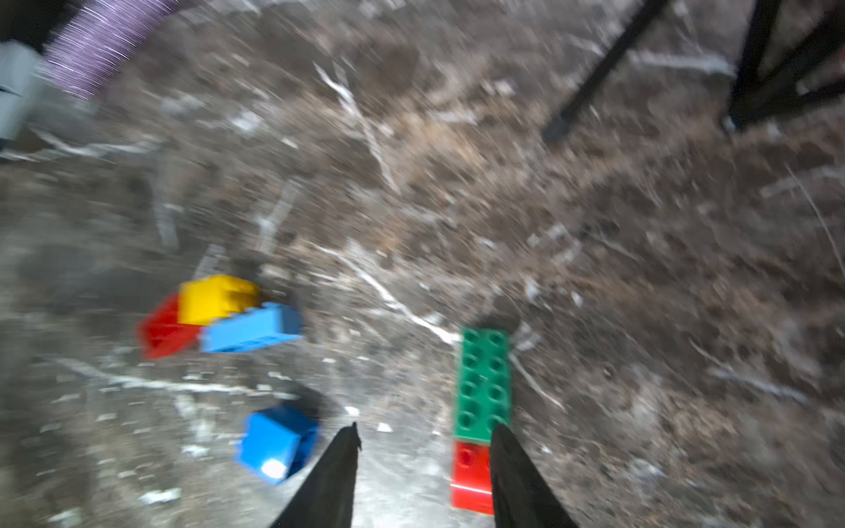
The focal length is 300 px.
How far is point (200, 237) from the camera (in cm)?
29.5
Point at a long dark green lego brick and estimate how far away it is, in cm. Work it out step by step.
Pixel: (482, 405)
Edges: (458, 384), (510, 388)
Span in pixels = √((510 - 458)² + (388 - 384)²) = 52 px
Physical span ≈ 3.1 cm
Depth = focal length · physical span / span in pixels = 300 · 3.1 / 52 = 17.9 cm
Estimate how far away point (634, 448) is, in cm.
18.5
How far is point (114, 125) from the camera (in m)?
0.361
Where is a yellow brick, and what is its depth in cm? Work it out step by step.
Pixel: (212, 298)
Edges: (211, 276), (222, 318)
Span in pixels = √((222 - 211)² + (318 - 276)²) = 43 px
Physical span ≈ 3.4 cm
Depth = focal length · physical span / span in pixels = 300 · 3.4 / 43 = 23.7 cm
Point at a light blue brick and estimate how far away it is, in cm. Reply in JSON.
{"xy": [268, 325], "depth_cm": 22.2}
